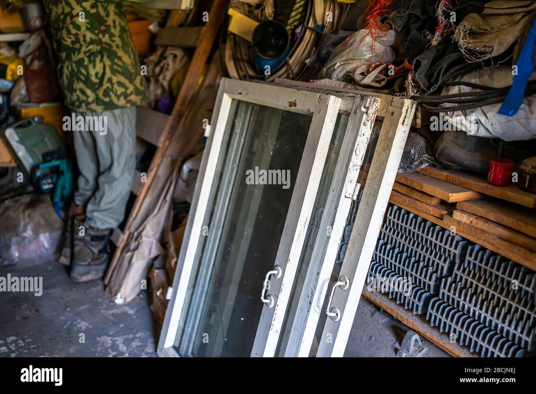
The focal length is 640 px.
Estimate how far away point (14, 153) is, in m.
3.615
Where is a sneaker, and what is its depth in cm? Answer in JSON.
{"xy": [89, 253], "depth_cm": 332.9}
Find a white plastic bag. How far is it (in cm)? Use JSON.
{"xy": [361, 57], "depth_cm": 239.3}
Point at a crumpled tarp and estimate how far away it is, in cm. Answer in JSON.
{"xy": [162, 194], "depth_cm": 320.0}
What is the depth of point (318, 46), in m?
2.643
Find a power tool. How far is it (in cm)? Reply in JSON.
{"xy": [55, 178], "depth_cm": 365.0}
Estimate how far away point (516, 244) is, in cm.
196.8
